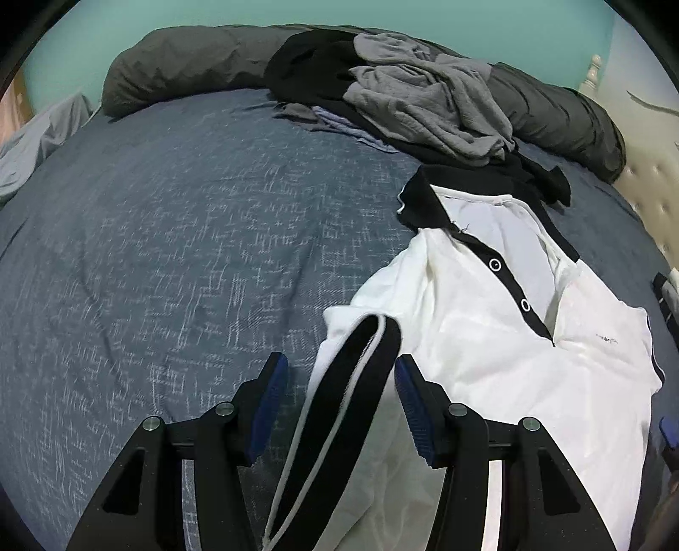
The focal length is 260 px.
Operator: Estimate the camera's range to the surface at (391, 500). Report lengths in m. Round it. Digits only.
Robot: 0.10
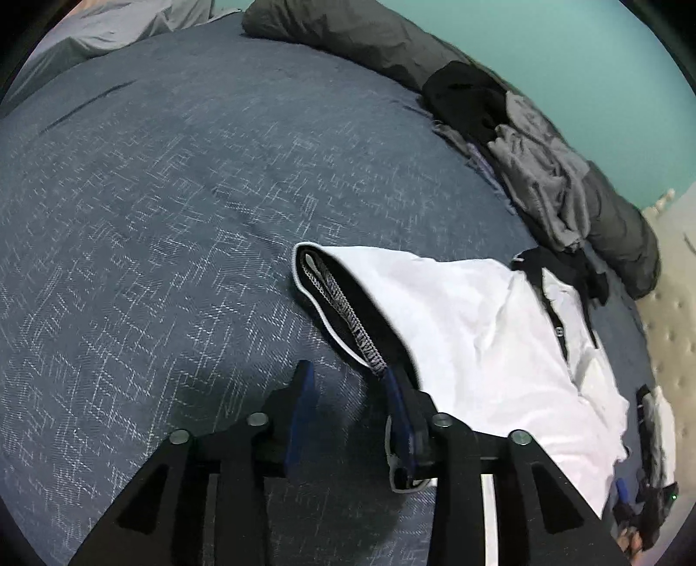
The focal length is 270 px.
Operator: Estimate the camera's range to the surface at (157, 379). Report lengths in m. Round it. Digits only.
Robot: 0.10
